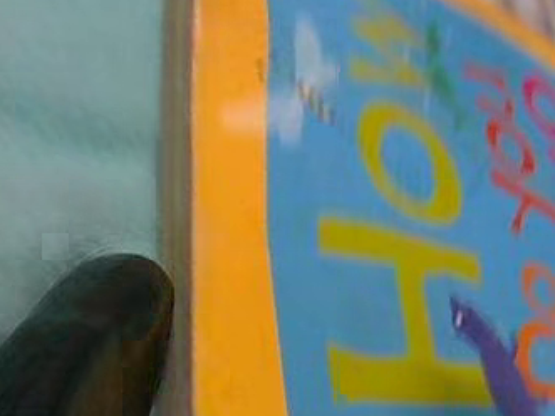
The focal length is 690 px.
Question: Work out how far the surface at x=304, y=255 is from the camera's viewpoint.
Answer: 11.4 centimetres from the camera.

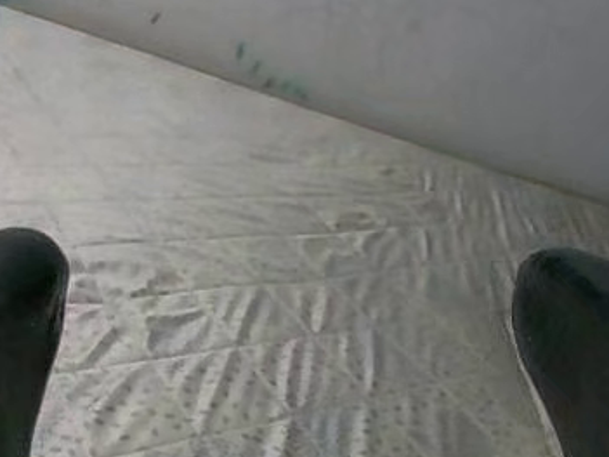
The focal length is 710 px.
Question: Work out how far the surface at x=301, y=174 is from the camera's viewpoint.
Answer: 110.4 centimetres from the camera.

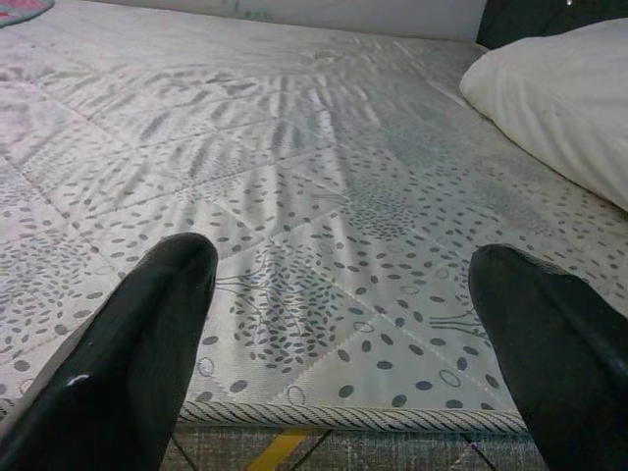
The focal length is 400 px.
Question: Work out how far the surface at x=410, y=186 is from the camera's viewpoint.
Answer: 40.6 centimetres from the camera.

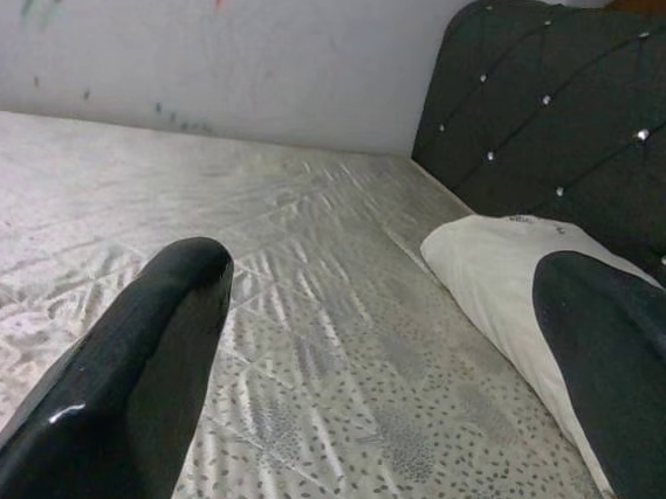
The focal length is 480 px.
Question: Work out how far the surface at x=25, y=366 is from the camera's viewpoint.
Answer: 57.1 centimetres from the camera.

